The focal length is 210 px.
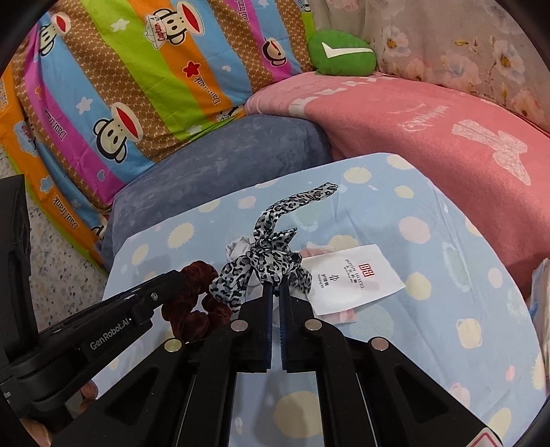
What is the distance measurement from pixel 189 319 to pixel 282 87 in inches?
36.66

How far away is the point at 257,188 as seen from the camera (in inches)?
15.44

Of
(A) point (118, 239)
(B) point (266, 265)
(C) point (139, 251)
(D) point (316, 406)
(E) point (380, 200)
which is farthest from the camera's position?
(A) point (118, 239)

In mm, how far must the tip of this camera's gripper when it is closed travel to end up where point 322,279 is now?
76

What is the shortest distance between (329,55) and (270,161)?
767mm

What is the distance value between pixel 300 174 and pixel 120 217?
1.768 ft

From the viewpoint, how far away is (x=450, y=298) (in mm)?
168

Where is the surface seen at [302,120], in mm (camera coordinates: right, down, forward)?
(84, -356, 615)

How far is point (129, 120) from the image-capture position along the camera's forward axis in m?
0.552

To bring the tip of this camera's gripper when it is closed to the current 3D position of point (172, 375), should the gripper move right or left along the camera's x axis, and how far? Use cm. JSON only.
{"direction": "left", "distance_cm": 3.5}

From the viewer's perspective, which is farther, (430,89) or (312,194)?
(430,89)

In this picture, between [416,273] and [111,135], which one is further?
[111,135]

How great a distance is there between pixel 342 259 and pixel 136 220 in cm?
49.5

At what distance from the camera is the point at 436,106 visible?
0.409m

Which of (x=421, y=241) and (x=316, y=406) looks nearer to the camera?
(x=316, y=406)

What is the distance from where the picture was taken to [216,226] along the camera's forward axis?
1.153 feet

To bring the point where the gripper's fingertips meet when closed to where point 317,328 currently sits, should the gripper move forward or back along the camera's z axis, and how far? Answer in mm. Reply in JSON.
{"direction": "back", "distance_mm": 53}

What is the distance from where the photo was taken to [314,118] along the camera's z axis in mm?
575

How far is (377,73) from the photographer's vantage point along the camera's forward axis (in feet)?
2.598

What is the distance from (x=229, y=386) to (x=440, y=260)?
0.262 m

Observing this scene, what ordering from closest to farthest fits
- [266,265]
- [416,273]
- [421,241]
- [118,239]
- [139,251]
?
[266,265] → [416,273] → [421,241] → [139,251] → [118,239]

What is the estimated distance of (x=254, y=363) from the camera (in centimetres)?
6.8

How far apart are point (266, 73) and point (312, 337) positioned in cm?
101.7

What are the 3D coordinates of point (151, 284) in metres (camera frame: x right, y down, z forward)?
(-0.085, 0.036, 0.123)

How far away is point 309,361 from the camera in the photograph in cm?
6.8

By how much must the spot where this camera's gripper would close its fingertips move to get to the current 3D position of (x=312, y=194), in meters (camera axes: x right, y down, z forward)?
(0.025, -0.063, 0.023)

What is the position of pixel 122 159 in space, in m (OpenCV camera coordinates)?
(-0.571, -0.266, 0.609)
